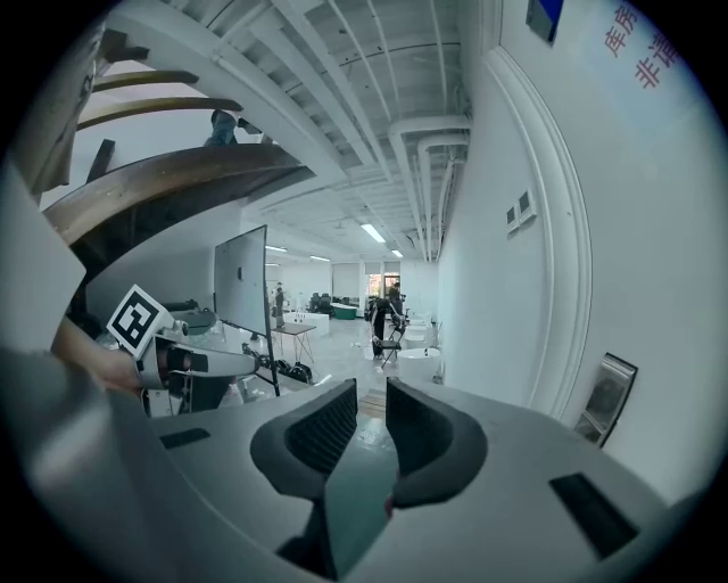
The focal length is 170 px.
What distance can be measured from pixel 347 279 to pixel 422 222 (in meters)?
2.56

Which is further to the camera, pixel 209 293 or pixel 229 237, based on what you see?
pixel 229 237

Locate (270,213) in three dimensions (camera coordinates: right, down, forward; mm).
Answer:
(-1756, -1497, 2684)

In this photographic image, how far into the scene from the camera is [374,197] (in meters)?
2.26

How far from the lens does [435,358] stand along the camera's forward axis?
96.92 inches

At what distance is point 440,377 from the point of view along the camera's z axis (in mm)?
2582

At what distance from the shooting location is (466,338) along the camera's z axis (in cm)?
126.6

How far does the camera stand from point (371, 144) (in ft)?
3.34

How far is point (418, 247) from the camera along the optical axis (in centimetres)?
365.9

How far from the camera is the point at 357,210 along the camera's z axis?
9.029 ft

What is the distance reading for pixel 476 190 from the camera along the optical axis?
2.966 ft

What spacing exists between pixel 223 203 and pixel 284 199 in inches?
30.62

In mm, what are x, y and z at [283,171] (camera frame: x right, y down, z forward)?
(-931, -1391, 1554)

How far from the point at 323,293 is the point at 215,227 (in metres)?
3.12

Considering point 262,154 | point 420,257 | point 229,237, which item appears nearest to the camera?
point 262,154

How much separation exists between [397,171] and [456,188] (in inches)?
27.75

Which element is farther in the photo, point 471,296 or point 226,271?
point 226,271

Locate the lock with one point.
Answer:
(607, 397)
